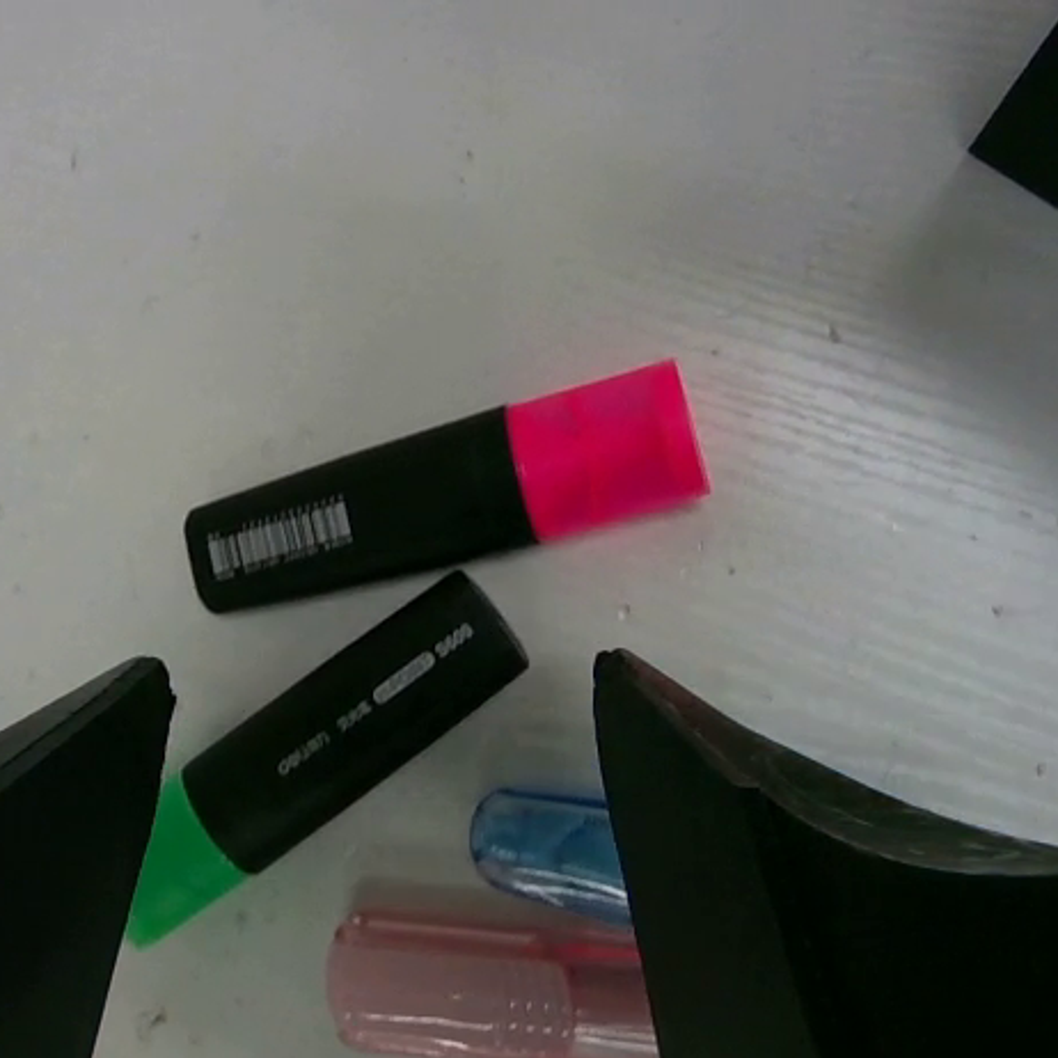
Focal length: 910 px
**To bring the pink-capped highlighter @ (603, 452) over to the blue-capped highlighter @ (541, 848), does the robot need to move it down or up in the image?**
down

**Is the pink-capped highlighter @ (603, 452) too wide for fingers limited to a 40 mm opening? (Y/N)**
N

